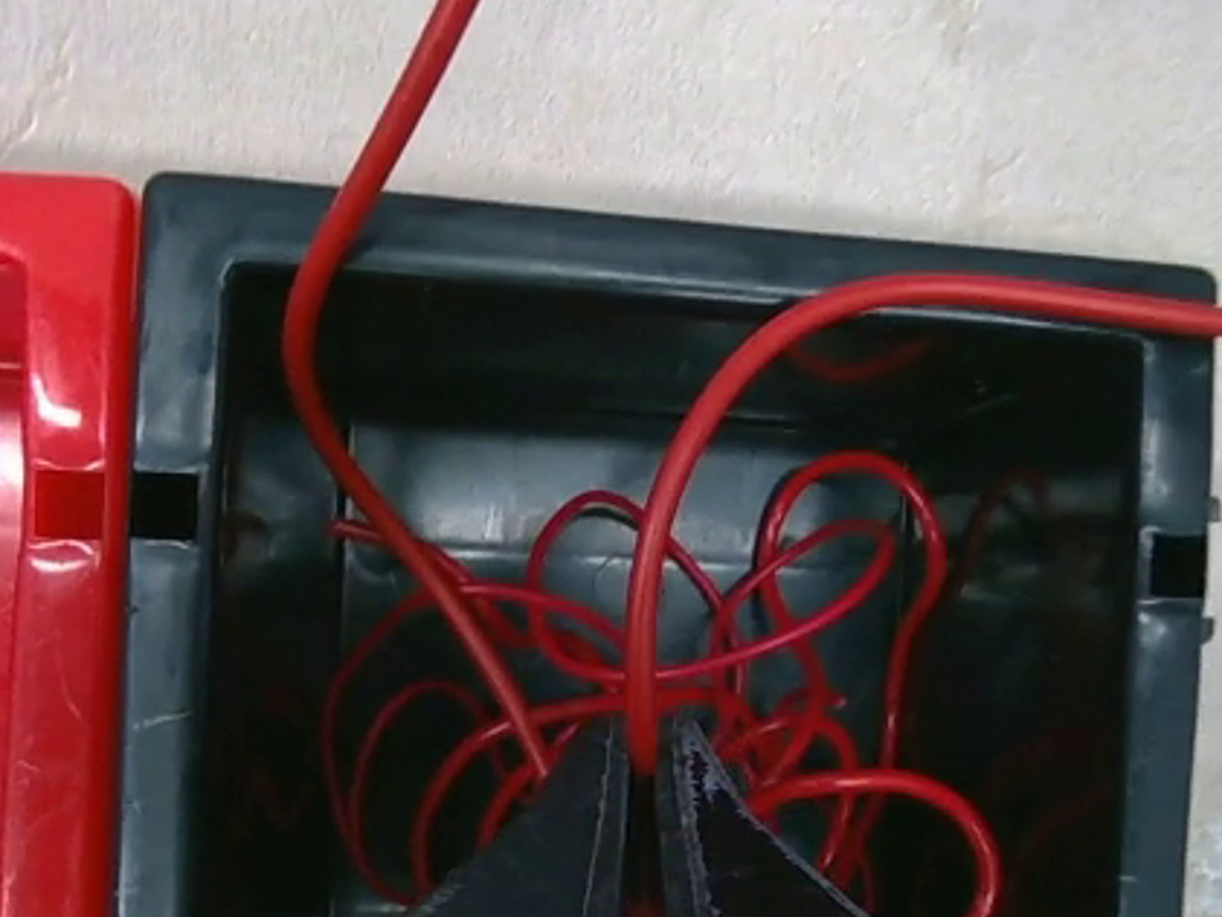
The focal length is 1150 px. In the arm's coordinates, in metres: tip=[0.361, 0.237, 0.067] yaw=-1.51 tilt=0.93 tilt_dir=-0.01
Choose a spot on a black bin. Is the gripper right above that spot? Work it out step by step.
Black bin: at (512, 355)
Spot straight below the gripper: (623, 723)
Offset right in the image ≈ -0.018 m
Offset up in the image ≈ 0.051 m
Image right, in the arm's axes = (cos(yaw), sin(yaw)) = (cos(-1.51), sin(-1.51)) = (0.061, -0.998)
Image up, in the arm's axes = (-sin(yaw), cos(yaw)) = (0.998, 0.061)
Move = offset right × image right + offset up × image up = -0.018 × (0.061, -0.998) + 0.051 × (0.998, 0.061) = (0.050, 0.021) m
New position = tip + move = (0.361, 0.237) + (0.050, 0.021) = (0.411, 0.258) m
Distance to move = √(0.050² + 0.021²) = 0.054 m
Lined up (within 0.02 m)? 0.054 ≥ 0.02, so no
